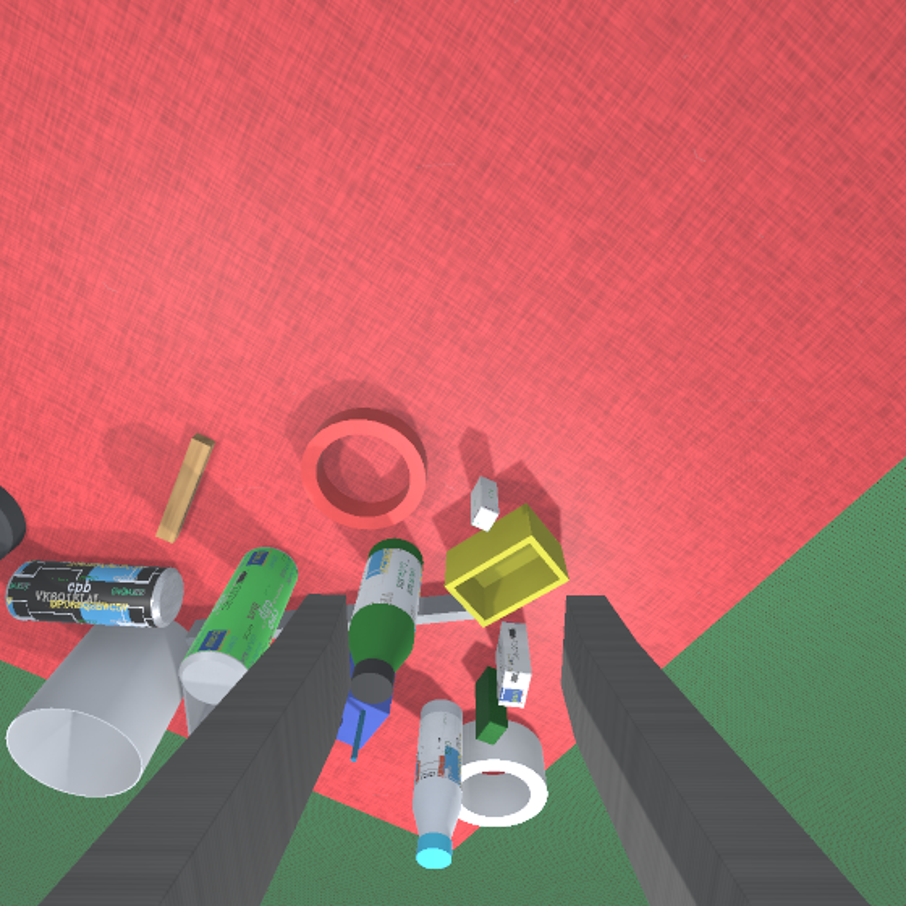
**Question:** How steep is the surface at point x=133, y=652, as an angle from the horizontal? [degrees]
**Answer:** 89

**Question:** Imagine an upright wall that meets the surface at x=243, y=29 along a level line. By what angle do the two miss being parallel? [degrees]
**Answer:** 90

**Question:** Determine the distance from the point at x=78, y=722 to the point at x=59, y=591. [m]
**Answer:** 0.148

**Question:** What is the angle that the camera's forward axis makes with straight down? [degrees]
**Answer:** 26

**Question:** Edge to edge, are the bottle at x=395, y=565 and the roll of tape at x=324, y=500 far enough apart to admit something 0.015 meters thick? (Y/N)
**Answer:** Y

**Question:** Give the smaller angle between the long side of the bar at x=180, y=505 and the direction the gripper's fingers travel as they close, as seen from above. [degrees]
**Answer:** 62

